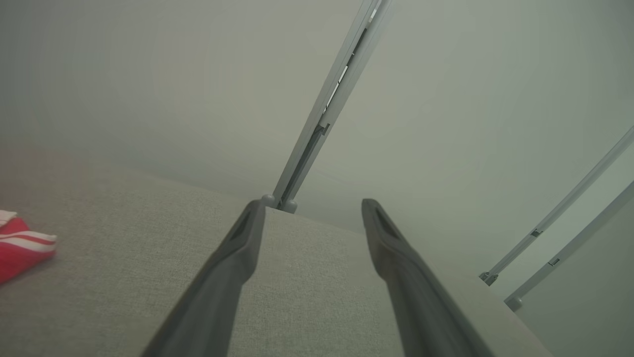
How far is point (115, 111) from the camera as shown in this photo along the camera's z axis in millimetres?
557

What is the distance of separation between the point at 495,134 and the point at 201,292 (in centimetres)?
93.2

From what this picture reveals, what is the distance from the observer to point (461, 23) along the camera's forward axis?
1.926 ft

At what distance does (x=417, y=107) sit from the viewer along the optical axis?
26.84 inches

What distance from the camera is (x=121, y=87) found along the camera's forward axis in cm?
53.4

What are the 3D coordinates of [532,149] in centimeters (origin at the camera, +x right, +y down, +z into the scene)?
(73.0, -13.5, 80.3)

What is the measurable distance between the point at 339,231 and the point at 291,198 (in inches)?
12.28

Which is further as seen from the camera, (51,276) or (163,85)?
(163,85)

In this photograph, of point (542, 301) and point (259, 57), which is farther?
point (542, 301)

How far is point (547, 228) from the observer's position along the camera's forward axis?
989 mm

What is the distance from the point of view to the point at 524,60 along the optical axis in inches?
25.73

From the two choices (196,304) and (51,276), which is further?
(51,276)

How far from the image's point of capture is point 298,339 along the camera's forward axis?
0.800ft

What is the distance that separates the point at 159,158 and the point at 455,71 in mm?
822

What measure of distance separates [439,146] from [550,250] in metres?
0.808

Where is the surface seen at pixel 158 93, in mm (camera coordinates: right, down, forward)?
(-372, -223, 554)

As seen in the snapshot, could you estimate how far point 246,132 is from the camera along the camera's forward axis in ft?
2.087

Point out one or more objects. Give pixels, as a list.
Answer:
- garment (19, 248)
